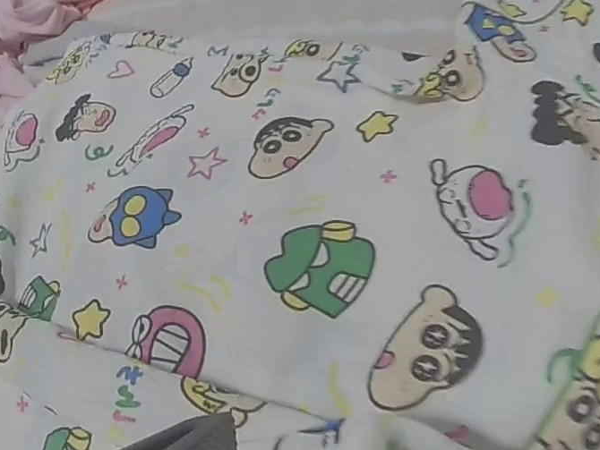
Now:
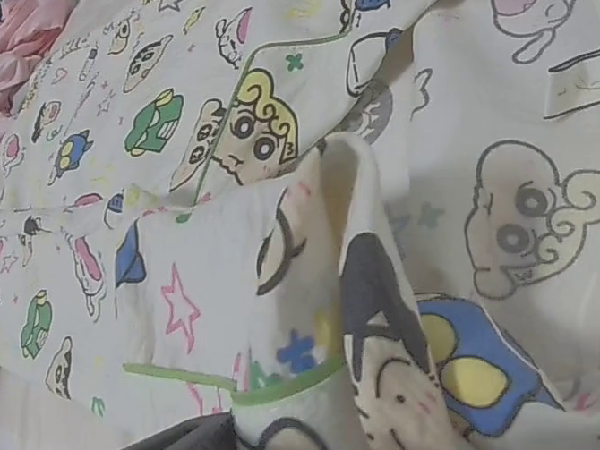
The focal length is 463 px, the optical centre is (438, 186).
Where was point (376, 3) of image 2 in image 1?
out of view
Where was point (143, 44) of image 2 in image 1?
[281, 110]
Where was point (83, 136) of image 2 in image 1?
[163, 197]
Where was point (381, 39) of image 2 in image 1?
out of view
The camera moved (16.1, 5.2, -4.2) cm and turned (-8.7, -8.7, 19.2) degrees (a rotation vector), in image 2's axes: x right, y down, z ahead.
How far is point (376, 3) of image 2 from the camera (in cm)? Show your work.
In image 1: out of view, so can't triangulate
Depth by eye ≈ 16.9 cm
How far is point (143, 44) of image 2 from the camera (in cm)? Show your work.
In image 1: (281, 110)
Lens distortion: too large to triangulate
Depth by eye ≈ 31.9 cm
